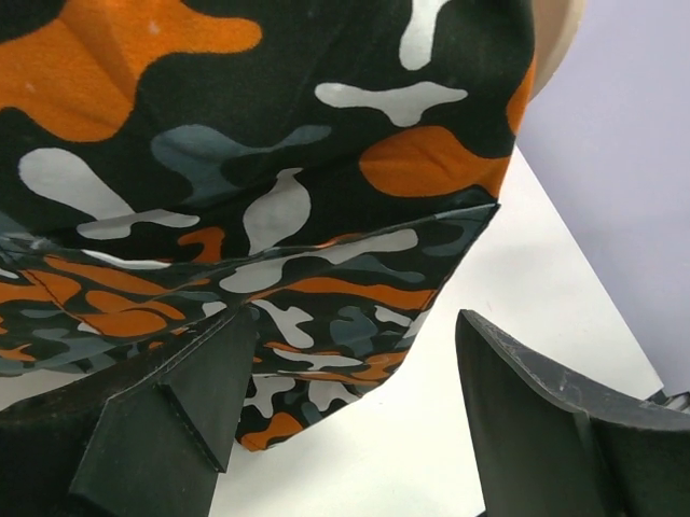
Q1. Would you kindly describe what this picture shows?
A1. A piece of camouflage-patterned fabric in dark green, orange, white and grey hangs over a white surface, with two dark gripper fingers reaching in from the bottom of the view.

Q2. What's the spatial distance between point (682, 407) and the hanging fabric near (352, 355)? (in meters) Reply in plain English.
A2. Straight line: 0.775 meters.

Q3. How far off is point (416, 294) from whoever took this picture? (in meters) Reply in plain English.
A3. Roughly 0.178 meters from the viewpoint.

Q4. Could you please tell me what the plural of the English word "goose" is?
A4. Geese

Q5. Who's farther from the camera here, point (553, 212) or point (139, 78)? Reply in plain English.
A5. The more distant is point (553, 212).

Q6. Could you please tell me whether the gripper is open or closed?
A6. It is open.

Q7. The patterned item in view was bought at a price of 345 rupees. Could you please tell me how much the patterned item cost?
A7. 345 rupees

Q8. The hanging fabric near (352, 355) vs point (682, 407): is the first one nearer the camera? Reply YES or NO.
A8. YES.

